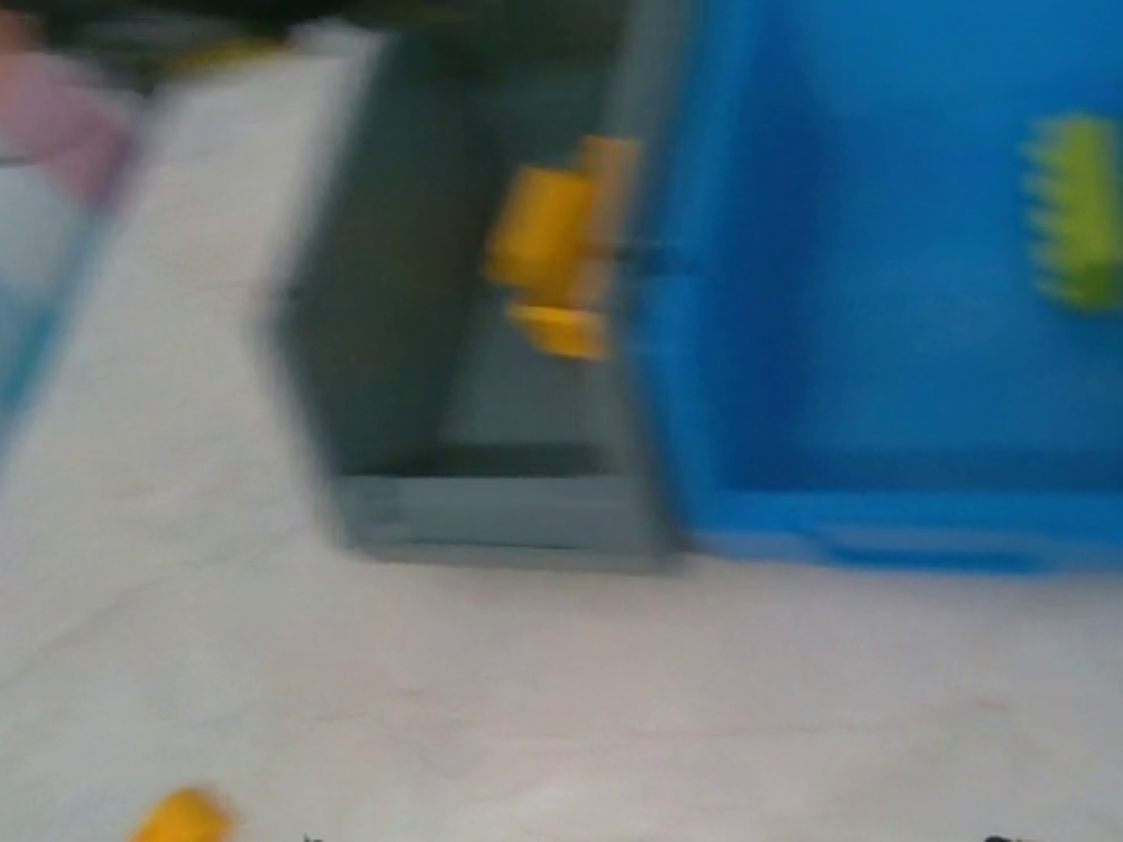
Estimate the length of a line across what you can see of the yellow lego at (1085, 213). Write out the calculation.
Physical span ≈ 7.0 cm
Opposite edges: (1080, 114), (1091, 309)
Apparent span = √((1091 − 1080)² + (309 − 114)²) = 195 px
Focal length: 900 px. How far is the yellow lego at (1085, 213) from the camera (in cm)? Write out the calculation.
Depth = focal length × physical span / apparent span = 900 × 7.0 / 195 = 32.3 cm
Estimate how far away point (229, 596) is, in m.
0.459
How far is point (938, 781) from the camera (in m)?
0.296
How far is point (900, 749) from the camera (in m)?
0.304
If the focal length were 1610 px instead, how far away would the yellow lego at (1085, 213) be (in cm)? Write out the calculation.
Depth = focal length × physical span / apparent span = 1610 × 7.0 / 195 = 57.8 cm
